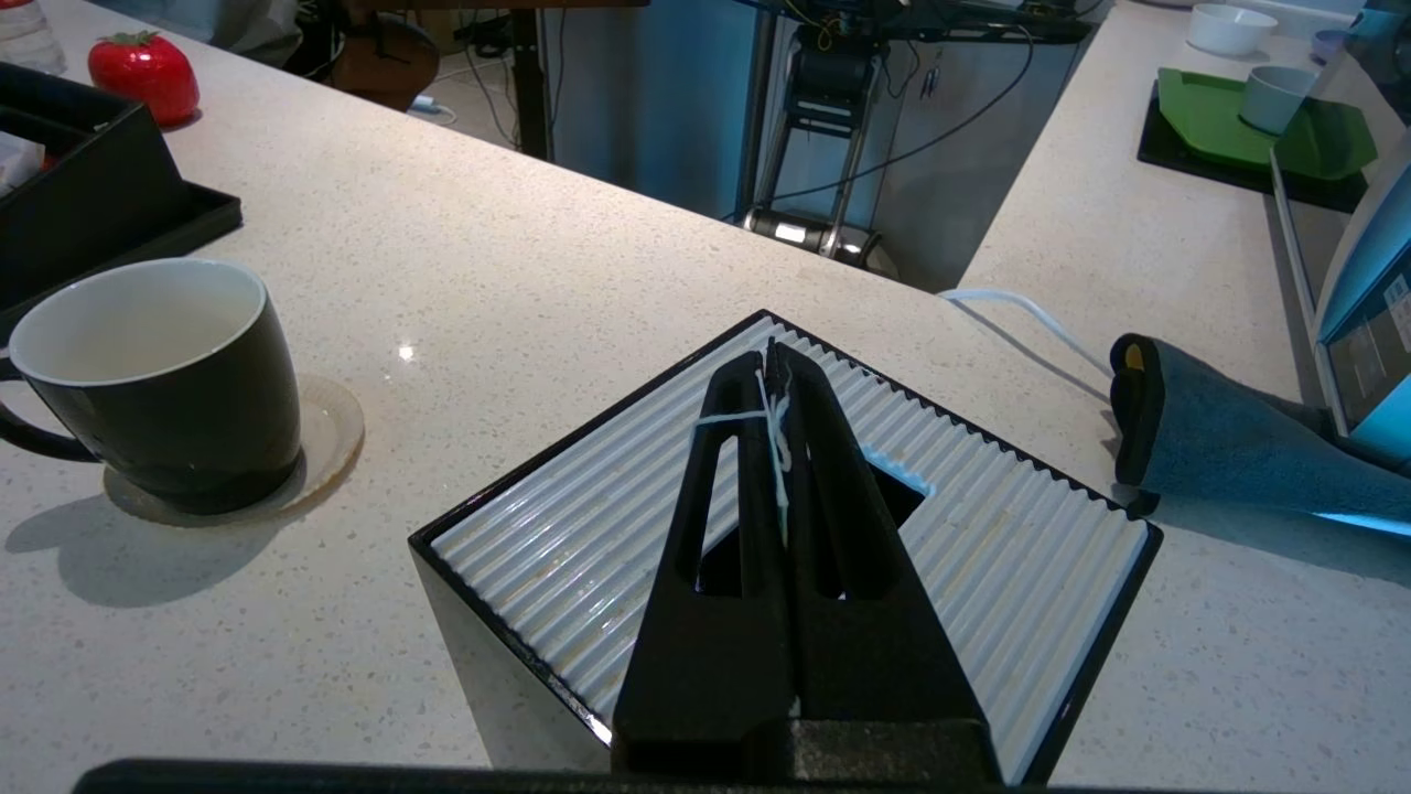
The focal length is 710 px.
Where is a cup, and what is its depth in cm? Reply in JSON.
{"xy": [154, 386], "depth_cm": 27.2}
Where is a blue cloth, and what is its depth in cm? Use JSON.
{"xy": [1223, 440], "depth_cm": 37.1}
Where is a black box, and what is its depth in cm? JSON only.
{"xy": [552, 539], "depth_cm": 16.1}
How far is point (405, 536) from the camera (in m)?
0.335
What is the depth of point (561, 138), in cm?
192.5
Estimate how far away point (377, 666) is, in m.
0.286
